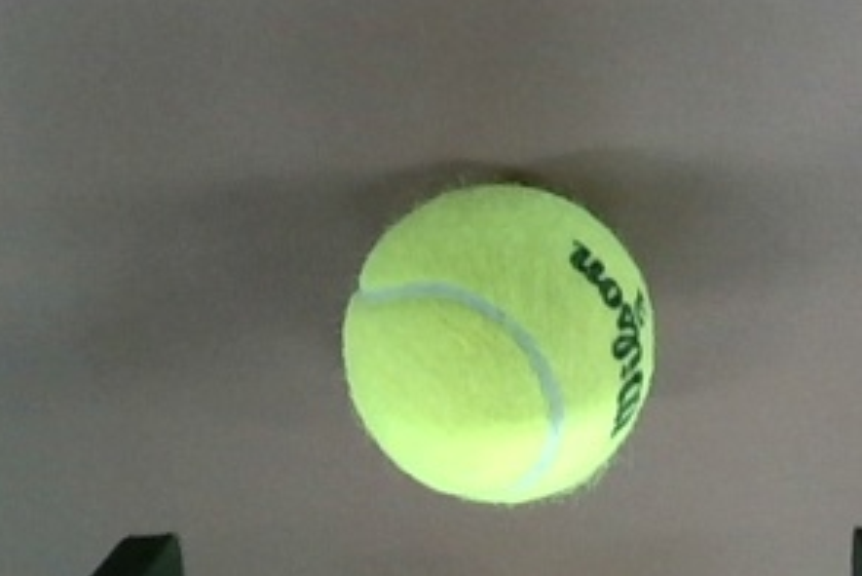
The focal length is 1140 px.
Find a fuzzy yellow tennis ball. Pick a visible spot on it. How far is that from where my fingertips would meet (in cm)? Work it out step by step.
Where the fingertips would meet: at (519, 551), depth ~ 16.4 cm
Fuzzy yellow tennis ball: at (501, 311), depth ~ 22.4 cm
Ahead = object depth - fingertip depth = 22.4 - 16.4 = 6.0 cm
Right of the fingertips ~ -0.8 cm
Down from the fingertips ~ -2.6 cm
Total distance = sqrt(ahead**2 + right**2 + down**2) = sqrt(6.0**2 + (-0.8)**2 + (-2.6)**2) = 6.6 cm
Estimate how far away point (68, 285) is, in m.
0.279
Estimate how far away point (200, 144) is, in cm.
26.7
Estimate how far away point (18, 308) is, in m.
0.281
